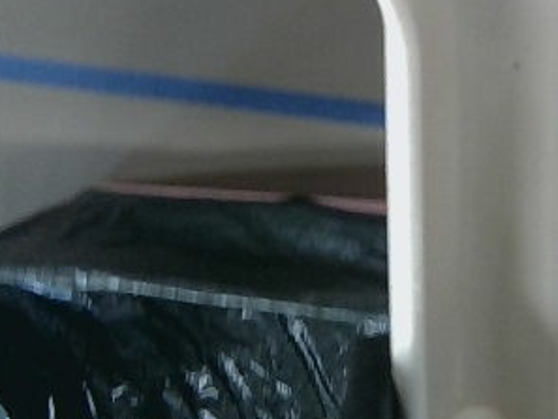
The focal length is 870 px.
Prompt: Range to pixel (153, 389) (m)?
Response: The depth is 0.303 m.

Prompt: The black-lined pink bin near (128, 341) is how far from the camera (m)?
Response: Maybe 0.299 m.

